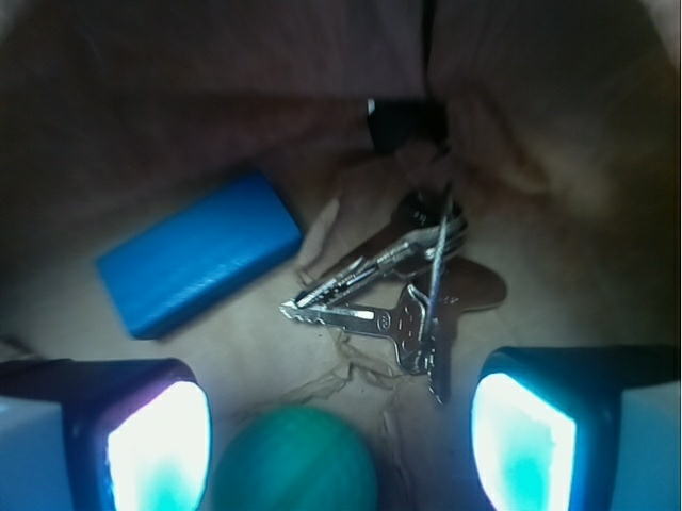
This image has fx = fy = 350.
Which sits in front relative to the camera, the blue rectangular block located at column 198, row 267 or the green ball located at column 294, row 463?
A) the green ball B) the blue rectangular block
A)
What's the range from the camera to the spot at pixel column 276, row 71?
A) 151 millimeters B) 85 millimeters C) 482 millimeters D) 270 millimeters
B)
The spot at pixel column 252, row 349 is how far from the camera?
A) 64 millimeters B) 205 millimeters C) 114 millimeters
C)
